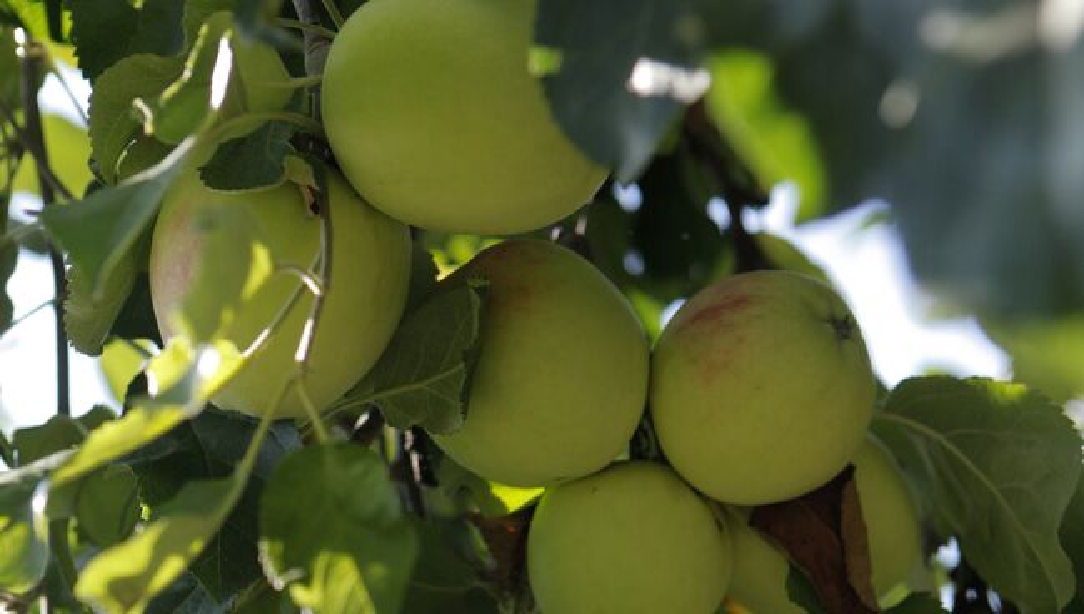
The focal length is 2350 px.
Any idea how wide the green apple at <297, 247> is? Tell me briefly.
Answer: 2.6 in, roughly.
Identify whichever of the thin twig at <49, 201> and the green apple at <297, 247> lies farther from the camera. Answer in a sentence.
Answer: The thin twig is the farther one.
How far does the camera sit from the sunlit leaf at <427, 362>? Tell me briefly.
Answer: About 25.3 in from the camera.
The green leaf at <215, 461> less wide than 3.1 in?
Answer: Yes
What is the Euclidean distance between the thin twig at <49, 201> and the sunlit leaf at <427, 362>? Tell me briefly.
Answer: About 9.1 in, straight-line.
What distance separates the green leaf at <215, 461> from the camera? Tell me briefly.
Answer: Estimated at 26.5 in.
